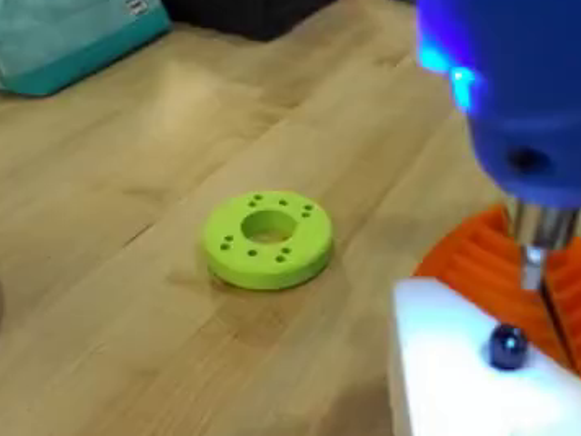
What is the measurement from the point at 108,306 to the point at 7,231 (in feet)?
0.38

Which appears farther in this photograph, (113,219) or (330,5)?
(330,5)

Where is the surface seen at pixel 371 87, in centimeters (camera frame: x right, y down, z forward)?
(8.8, -14.2, 64.1)

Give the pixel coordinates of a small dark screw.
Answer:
(508, 347)

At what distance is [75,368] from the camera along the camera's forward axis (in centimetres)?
35.6

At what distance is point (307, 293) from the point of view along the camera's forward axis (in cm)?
39.6

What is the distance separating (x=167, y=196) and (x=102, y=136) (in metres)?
0.12

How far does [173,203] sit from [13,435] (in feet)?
0.66

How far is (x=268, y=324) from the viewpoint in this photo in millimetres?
377

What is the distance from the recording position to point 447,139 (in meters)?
0.55

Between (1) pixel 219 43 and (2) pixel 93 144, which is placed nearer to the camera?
(2) pixel 93 144

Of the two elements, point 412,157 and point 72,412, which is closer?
point 72,412

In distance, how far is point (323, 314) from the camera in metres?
0.38

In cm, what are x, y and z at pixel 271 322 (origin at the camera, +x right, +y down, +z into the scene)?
(-1.1, 6.5, 37.8)

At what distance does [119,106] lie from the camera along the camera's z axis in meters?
0.60

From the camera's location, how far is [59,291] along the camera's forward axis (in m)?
0.41

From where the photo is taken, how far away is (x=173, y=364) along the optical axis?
13.98 inches

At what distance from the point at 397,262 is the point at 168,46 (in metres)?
0.43
